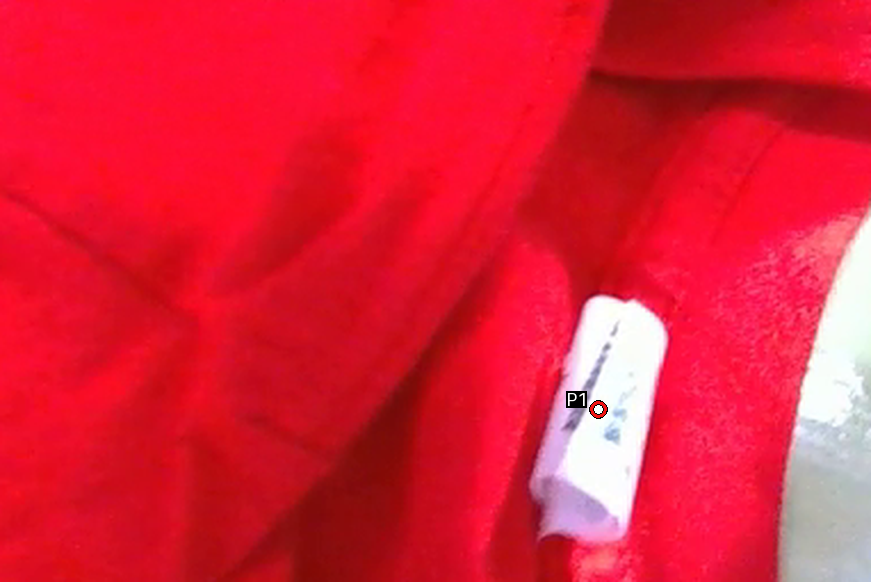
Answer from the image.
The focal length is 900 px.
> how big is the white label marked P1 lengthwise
3.3 cm end to end.
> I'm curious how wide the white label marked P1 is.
Looks like 1.2 cm.
